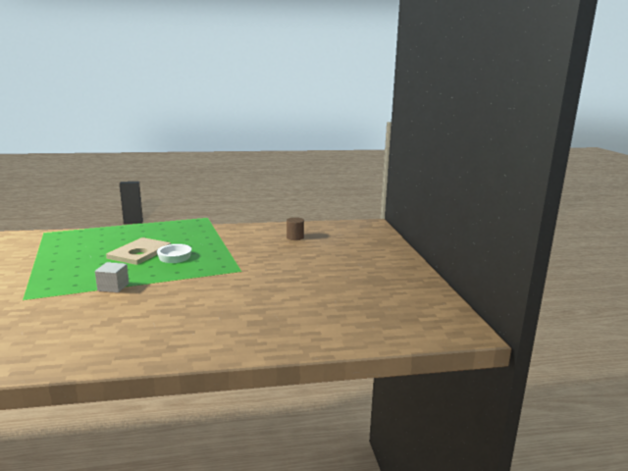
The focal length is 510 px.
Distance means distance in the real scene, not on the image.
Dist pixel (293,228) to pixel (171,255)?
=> around 24 cm
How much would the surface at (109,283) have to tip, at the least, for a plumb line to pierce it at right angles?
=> around 90 degrees
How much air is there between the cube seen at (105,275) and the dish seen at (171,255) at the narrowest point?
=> around 9 cm
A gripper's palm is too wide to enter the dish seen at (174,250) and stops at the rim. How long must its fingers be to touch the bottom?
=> around 1 cm
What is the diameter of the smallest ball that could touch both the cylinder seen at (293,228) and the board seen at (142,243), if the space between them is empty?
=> around 22 cm
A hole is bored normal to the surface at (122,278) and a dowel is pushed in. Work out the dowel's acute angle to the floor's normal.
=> around 90 degrees
